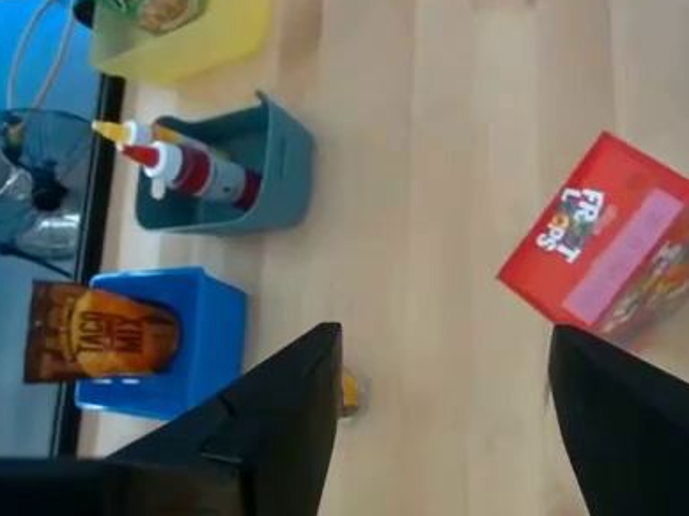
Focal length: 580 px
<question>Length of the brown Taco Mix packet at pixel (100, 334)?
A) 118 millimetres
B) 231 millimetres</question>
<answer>A</answer>
